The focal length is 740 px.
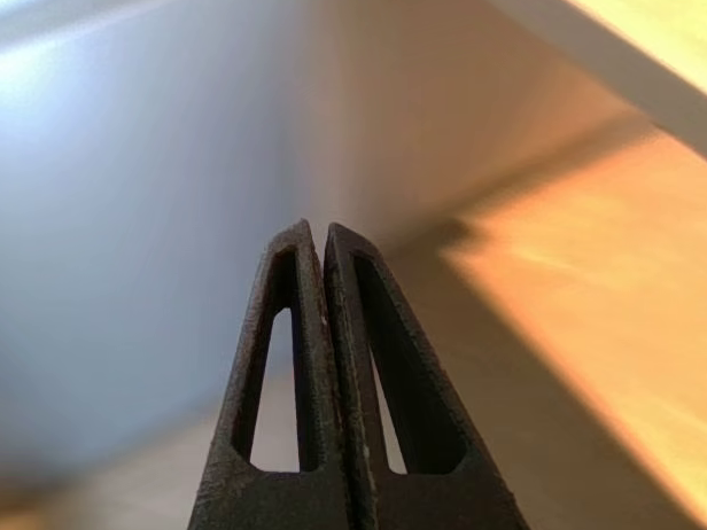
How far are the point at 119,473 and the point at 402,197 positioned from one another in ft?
2.13

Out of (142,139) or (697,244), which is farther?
(697,244)

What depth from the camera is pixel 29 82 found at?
63.7cm

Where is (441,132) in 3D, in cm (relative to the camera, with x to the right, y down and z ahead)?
(13.4, -21.0, 120.2)

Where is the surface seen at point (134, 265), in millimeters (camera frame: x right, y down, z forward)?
(-269, 0, 881)

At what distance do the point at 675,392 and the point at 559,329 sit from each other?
20.0 cm

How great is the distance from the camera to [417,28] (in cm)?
97.7

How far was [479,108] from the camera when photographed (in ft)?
4.00

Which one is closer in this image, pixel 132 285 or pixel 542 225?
pixel 132 285

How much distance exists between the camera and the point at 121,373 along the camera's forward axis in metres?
1.01

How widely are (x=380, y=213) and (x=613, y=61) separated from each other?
766 mm

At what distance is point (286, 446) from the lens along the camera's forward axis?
113.4 cm

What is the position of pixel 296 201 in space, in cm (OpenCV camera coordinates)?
(-7.9, -8.5, 98.2)

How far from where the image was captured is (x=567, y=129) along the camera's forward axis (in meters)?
1.43

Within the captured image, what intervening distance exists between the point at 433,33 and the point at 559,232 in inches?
22.65

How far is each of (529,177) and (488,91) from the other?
33.3 centimetres

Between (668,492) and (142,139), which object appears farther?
(668,492)

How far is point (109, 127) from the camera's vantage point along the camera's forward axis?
724 mm

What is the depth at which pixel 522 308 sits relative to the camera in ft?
4.43

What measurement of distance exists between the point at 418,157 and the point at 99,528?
77.0 cm

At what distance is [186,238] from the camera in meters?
0.90
